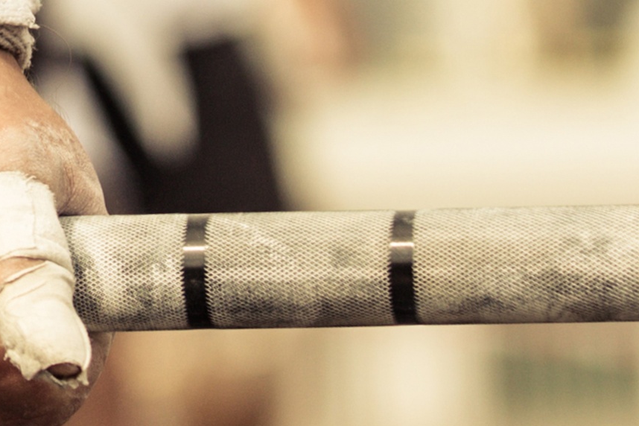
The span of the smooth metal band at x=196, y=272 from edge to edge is 0.2 inches.
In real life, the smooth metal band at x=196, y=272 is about 1.1 inches long.
